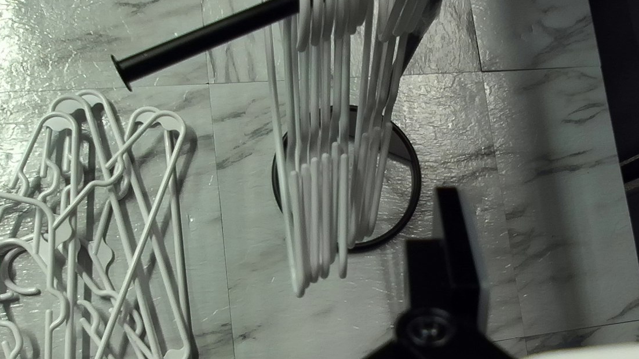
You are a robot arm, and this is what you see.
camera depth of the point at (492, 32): 29 in
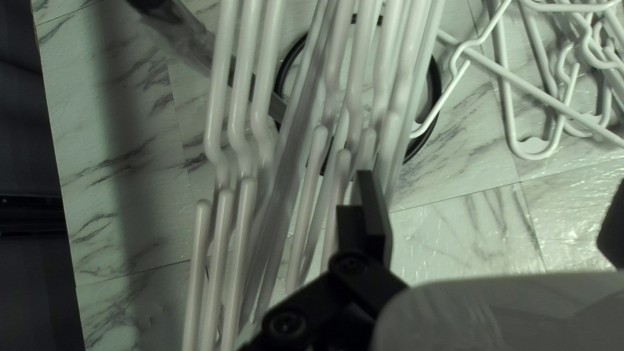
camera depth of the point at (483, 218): 14 in
